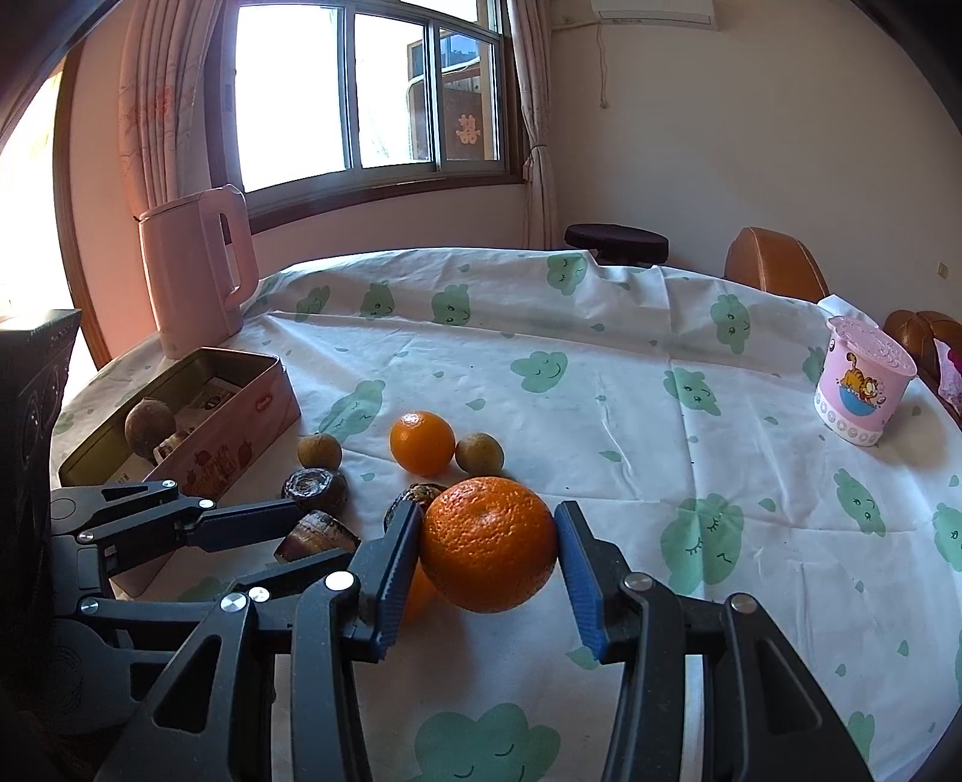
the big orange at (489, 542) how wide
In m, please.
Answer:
0.042 meters
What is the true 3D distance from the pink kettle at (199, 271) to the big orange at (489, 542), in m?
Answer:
0.490 meters
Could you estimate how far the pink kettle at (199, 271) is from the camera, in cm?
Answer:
34.1 centimeters
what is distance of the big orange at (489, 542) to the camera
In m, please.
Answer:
0.101 meters
